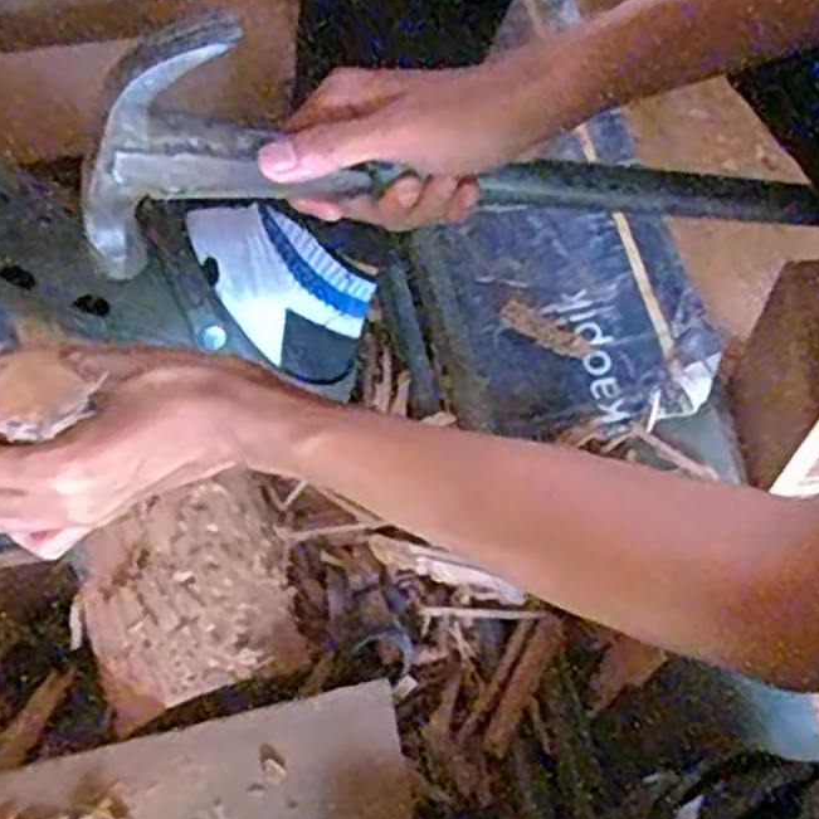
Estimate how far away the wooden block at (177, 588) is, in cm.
58.1
